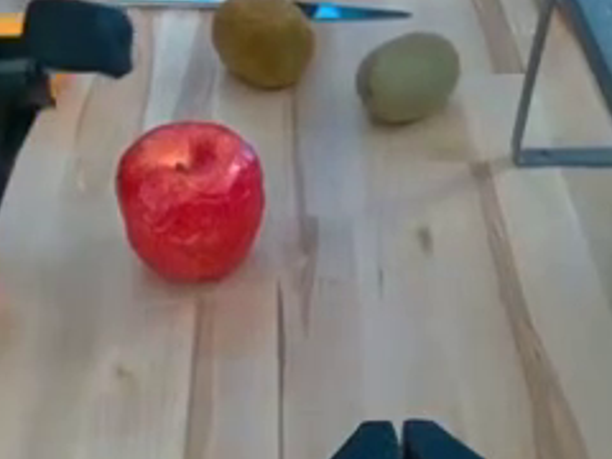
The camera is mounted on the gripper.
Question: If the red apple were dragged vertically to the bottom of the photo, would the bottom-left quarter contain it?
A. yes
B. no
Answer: A

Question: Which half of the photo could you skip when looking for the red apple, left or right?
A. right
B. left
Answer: A

